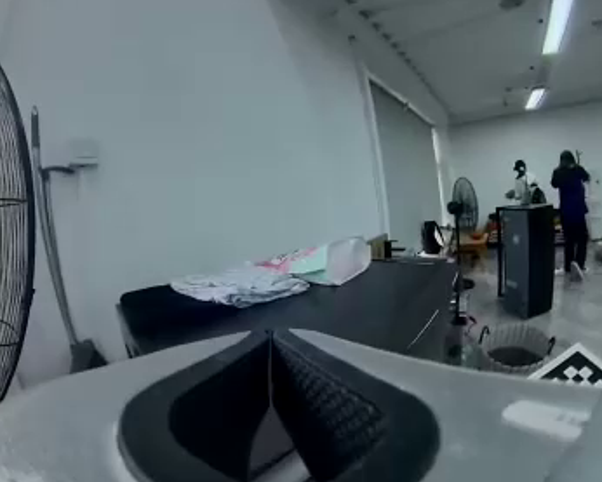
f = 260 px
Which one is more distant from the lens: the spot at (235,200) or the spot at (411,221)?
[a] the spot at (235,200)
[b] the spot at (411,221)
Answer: [b] the spot at (411,221)
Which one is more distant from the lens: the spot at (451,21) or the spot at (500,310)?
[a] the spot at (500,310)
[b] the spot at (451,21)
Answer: [a] the spot at (500,310)
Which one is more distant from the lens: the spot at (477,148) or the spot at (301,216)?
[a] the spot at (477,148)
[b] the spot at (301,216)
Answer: [a] the spot at (477,148)
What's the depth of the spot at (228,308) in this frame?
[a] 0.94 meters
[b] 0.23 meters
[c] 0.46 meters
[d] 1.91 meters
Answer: [c] 0.46 meters
